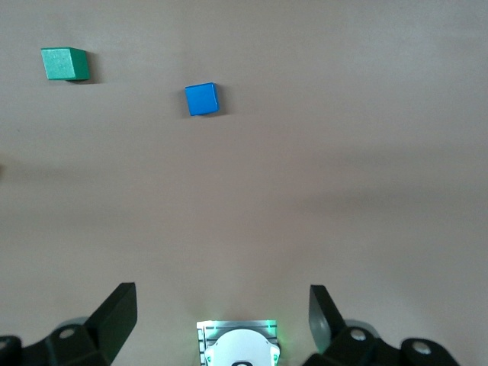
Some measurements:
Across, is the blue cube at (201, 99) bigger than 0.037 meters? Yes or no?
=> Yes.
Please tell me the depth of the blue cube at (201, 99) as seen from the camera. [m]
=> 0.518 meters.
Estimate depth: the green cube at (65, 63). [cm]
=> 48.9 centimeters.
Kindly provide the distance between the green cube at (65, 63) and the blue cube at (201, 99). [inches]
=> 9.2 inches.
